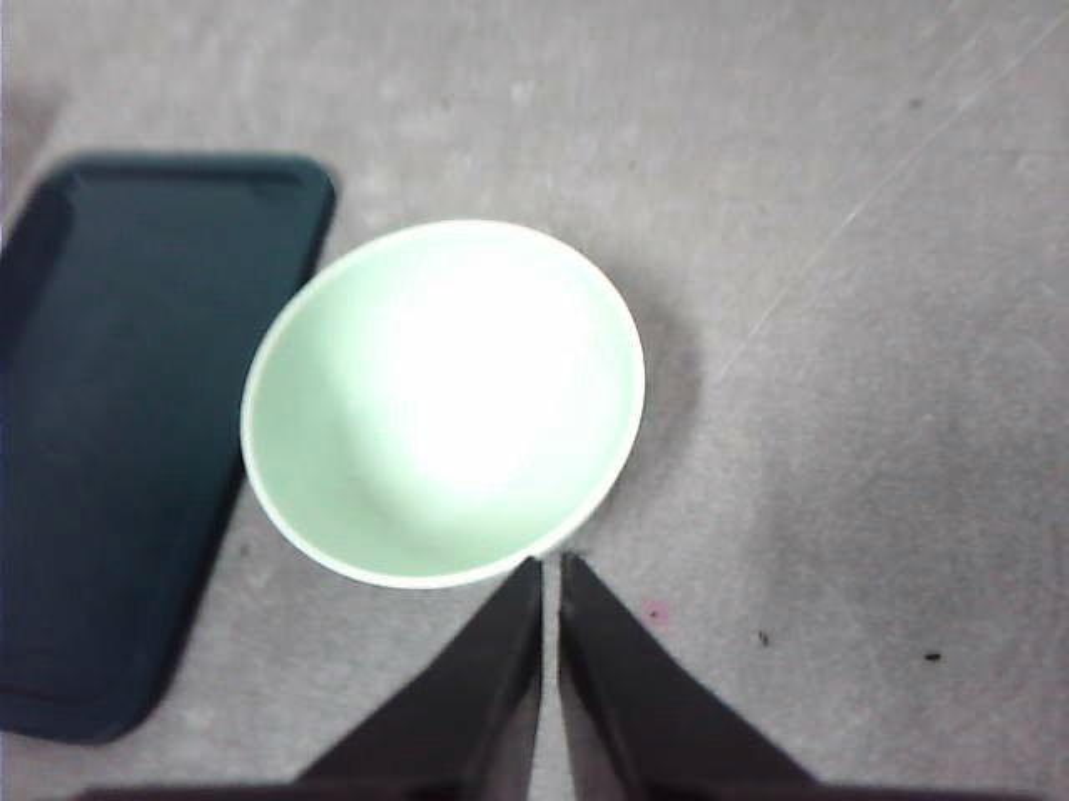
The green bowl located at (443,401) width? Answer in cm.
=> 13.5 centimetres
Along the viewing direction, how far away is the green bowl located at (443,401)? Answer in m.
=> 0.314 metres
